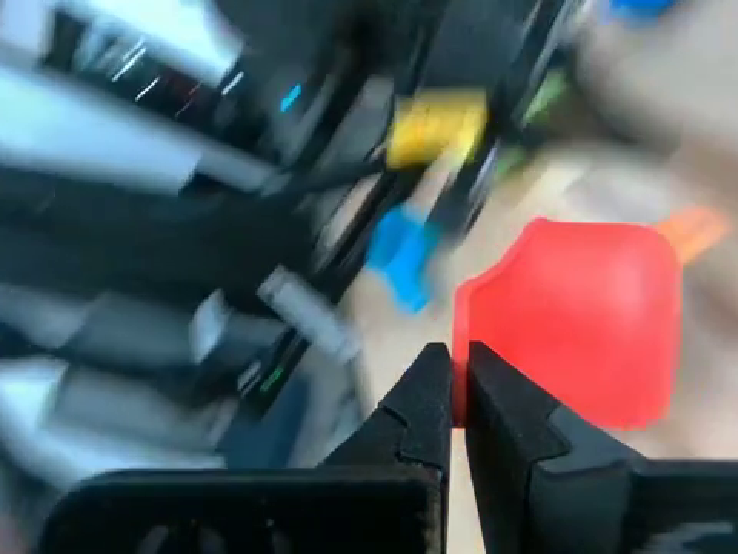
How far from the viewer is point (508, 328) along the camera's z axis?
0.396ft

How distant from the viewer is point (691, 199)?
0.304 meters

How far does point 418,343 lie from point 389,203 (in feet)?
0.692

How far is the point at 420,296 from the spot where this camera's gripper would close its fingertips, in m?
0.386

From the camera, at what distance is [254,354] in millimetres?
821

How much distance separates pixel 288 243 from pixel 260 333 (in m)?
0.215

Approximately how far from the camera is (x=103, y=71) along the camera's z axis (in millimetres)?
2848

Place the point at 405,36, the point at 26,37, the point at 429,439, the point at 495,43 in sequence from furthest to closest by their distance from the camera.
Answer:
the point at 26,37
the point at 405,36
the point at 495,43
the point at 429,439

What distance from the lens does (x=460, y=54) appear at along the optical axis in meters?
0.212

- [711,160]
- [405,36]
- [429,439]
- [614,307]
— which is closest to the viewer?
[429,439]

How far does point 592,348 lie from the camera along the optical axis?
119 mm

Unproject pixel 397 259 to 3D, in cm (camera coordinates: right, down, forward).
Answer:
(3.1, -1.9, 52.9)

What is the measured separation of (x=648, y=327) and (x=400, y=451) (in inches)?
3.45

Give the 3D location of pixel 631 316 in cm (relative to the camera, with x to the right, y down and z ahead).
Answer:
(6.5, 1.0, 11.9)

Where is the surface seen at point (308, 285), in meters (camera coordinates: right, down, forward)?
(-0.082, 0.012, 0.694)

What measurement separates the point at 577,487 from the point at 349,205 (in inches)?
28.89

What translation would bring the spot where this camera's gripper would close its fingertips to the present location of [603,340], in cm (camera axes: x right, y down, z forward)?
(3.9, -0.3, 1.1)

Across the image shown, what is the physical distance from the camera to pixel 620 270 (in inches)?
4.73

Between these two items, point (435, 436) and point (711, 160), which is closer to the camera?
point (435, 436)

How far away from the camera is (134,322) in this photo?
768mm

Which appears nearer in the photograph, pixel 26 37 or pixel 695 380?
pixel 695 380

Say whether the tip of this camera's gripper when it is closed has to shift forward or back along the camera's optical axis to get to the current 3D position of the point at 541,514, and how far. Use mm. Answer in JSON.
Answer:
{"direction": "back", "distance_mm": 54}

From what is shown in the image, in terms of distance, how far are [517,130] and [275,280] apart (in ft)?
1.518

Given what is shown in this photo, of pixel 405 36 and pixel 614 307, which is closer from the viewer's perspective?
pixel 614 307

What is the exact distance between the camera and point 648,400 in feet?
0.391

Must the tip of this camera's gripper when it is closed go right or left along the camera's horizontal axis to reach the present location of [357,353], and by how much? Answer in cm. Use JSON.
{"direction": "left", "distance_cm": 3.2}

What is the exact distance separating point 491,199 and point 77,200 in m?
0.444
